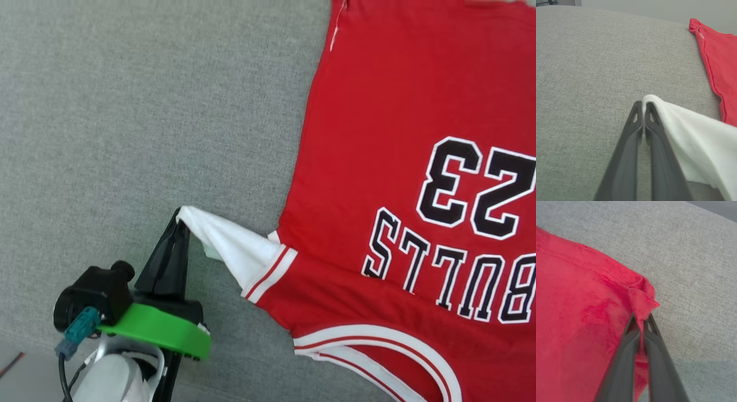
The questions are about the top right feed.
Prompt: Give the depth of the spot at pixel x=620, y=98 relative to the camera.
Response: 15.1 cm

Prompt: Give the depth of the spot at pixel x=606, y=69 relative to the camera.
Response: 17.6 cm

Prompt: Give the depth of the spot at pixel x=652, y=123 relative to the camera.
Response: 8.2 cm

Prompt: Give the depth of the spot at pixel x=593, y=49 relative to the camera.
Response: 19.9 cm

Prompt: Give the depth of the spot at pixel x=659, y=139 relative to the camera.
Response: 7.1 cm

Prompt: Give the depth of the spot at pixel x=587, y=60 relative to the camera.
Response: 18.3 cm

